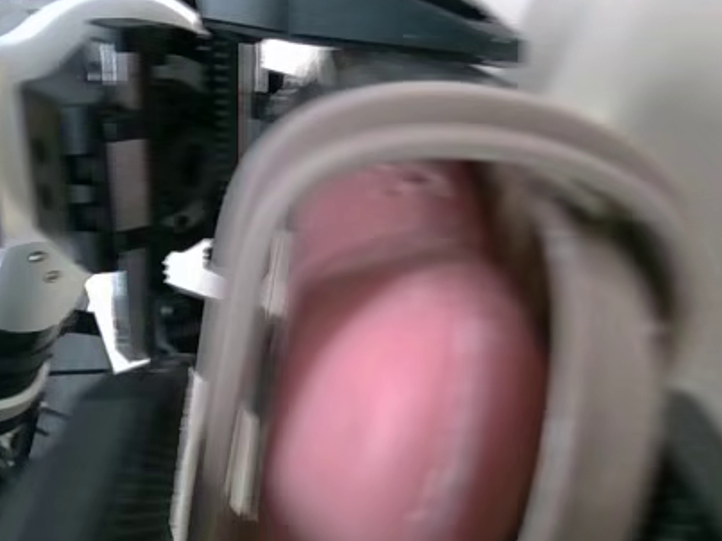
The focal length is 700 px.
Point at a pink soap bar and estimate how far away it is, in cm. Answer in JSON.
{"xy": [405, 434], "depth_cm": 5.9}
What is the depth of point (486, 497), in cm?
5.7
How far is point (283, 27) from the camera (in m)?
0.112
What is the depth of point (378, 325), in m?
0.064
